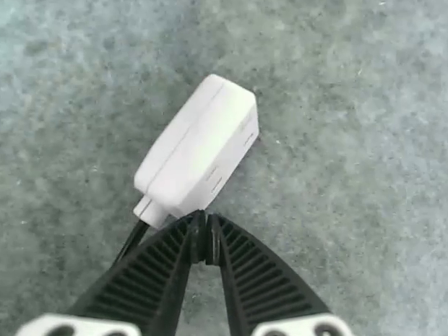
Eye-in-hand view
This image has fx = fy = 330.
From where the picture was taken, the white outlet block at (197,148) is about 12.0 cm away.
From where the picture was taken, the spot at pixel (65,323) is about 7.1 cm away.
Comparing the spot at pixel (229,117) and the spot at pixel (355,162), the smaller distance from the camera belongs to the spot at pixel (229,117).
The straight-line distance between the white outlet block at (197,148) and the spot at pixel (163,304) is 5.6 cm.
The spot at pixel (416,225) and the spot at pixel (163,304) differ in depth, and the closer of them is the spot at pixel (163,304).
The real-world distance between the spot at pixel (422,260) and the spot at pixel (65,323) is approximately 15.9 cm.
